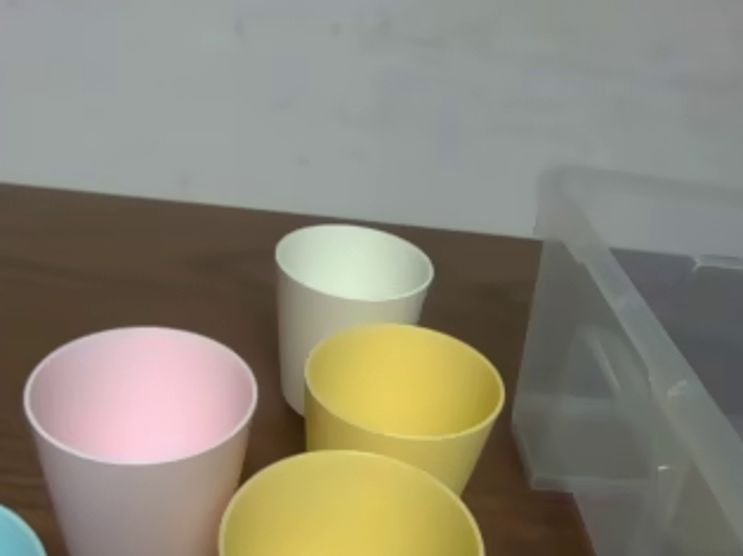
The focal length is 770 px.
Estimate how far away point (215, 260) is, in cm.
51.7
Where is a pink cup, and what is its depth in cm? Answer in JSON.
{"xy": [140, 399], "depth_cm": 29.4}
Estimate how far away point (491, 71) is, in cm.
55.2
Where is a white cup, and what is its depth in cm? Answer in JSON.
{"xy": [354, 272], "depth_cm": 39.0}
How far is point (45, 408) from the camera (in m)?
0.254
